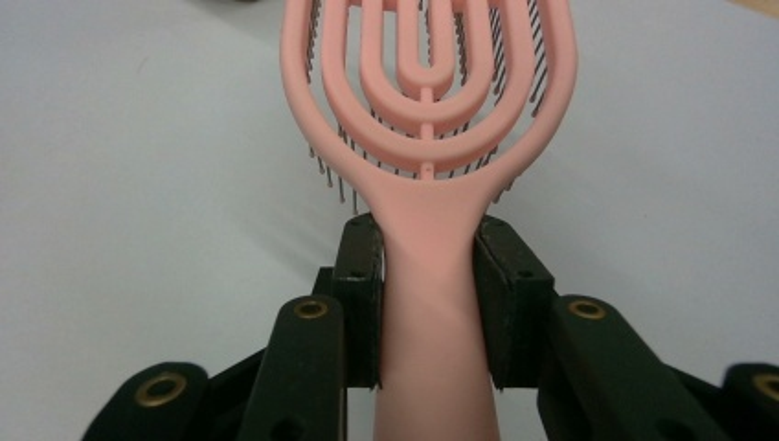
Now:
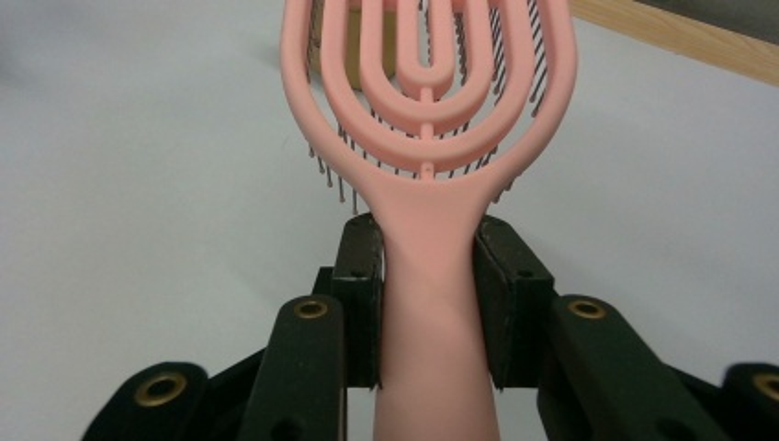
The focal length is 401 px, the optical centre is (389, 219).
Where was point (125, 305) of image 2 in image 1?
out of view
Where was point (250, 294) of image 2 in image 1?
[85, 246]
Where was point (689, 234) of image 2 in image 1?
[603, 153]
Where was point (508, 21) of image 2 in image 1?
moved
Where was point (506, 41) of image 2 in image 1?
moved
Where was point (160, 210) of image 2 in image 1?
out of view
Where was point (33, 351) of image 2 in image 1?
out of view
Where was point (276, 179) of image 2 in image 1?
[125, 104]
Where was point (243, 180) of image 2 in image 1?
[82, 107]
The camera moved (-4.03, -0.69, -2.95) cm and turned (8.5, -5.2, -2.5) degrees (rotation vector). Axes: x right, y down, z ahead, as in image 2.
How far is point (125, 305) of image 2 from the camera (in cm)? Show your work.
Match in image 1: out of view, so can't triangulate
Depth ≈ 19.4 cm
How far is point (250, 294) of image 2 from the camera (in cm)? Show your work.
Match in image 1: (85, 246)
Lens distortion: small
Corrected for the turn = (85, 246) rotated by (-8.5, 5.2, 2.5) degrees = (132, 291)
Disparity in x = 132 - 250 = -118 px
Pixels from centre = 132 - 389 = -257 px
Depth = (focal length * move right - pixels from centre * move ahead) / disparity = (401 * (-4.03) - (-257) * (-2.95)) / (-118) = (-1616.03 - 758.15) / (-118) = -2374.18 / (-118) = 20.1 cm
